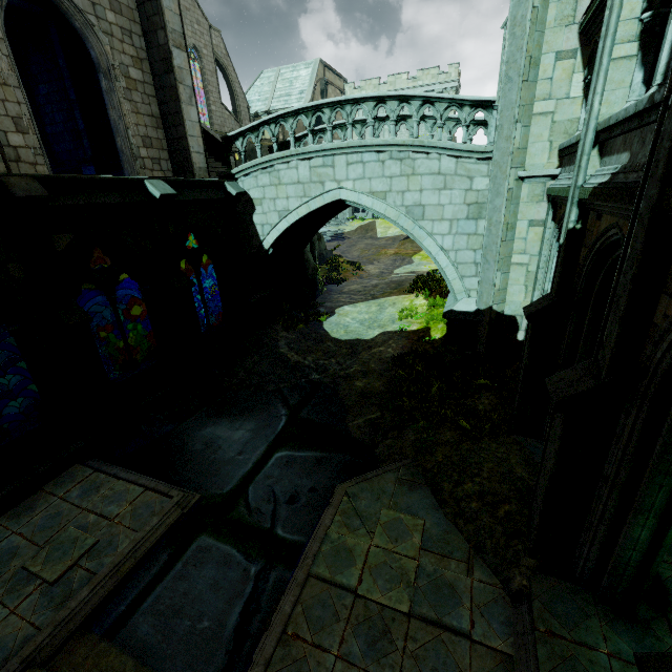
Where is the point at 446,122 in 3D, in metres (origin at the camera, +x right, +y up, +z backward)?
(3.93, 7.58, -11.92)

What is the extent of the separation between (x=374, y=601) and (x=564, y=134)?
10.6 m

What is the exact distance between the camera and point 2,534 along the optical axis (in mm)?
6293

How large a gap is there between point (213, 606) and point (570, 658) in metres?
4.90

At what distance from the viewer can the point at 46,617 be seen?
4.96 m

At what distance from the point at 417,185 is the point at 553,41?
413 centimetres

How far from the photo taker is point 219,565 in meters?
5.82

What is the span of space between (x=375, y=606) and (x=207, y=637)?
2.48 metres

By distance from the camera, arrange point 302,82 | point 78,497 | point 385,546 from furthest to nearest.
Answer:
point 302,82, point 78,497, point 385,546

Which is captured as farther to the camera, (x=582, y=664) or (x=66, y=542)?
(x=66, y=542)

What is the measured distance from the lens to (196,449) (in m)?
8.58

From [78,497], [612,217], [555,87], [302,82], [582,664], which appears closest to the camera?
[582,664]

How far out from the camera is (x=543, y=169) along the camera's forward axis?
333 inches

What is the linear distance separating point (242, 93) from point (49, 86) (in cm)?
3015

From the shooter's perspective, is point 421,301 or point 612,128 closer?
point 612,128

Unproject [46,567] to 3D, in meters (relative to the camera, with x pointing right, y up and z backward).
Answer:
(-4.81, -3.85, -5.59)

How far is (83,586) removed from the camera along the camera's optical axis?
211 inches

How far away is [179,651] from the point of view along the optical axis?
15.5 ft

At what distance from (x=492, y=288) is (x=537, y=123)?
414cm

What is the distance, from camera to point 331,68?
4775 centimetres

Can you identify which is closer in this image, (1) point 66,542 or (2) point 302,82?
(1) point 66,542

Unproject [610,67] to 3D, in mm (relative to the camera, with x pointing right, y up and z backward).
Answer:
(4194, 4098, -5133)

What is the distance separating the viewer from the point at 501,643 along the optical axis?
438 centimetres
